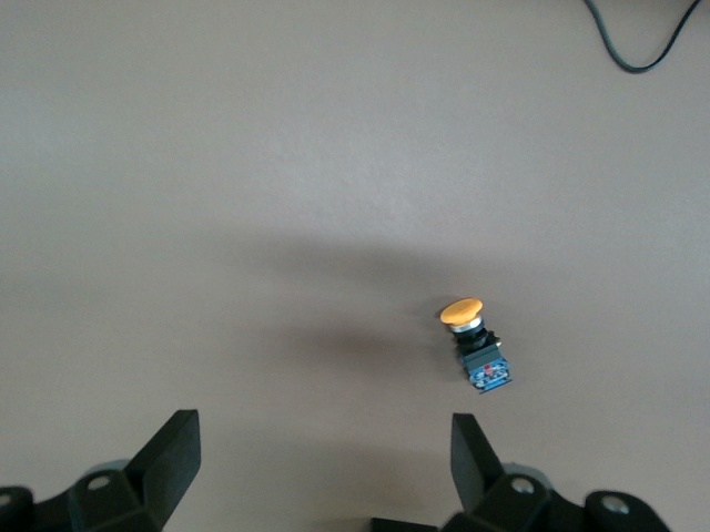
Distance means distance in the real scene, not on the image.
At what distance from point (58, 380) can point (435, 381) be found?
0.38m

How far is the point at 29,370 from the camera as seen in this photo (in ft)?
1.42

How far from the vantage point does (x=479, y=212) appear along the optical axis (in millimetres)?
394

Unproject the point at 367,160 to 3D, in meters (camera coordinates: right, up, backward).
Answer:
(0.009, 0.098, -0.392)

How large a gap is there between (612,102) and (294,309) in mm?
344

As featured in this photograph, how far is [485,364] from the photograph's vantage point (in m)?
0.38

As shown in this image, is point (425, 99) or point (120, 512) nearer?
point (120, 512)

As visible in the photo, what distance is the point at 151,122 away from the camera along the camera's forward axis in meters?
0.40

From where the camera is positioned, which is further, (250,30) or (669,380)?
(669,380)

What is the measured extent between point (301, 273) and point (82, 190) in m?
0.22

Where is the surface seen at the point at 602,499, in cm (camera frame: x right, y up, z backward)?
(5.7, -5.4, -9.8)

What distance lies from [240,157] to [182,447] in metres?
0.31

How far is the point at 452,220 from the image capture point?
0.40 meters

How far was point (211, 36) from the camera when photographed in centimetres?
38.3

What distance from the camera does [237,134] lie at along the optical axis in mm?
394

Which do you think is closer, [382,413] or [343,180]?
[343,180]

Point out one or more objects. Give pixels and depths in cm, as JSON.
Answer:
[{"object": "button", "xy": [475, 344], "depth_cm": 38.4}]

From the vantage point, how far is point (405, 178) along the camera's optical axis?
39.3 cm
